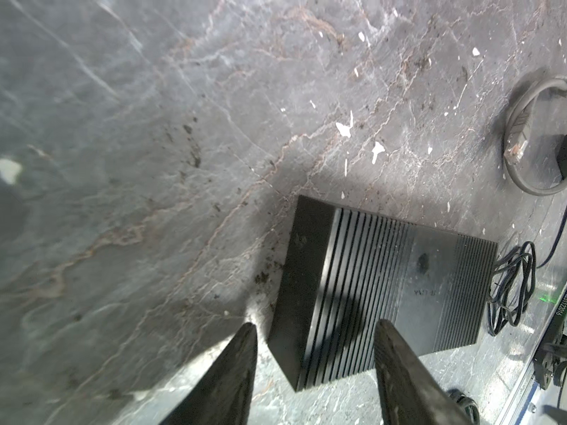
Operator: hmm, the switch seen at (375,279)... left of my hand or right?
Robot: Right.
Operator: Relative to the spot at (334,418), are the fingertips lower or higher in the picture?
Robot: Higher.
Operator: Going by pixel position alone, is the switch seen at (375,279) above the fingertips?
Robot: Yes.
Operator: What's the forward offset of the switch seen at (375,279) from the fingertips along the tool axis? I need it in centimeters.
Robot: 1.5 cm.
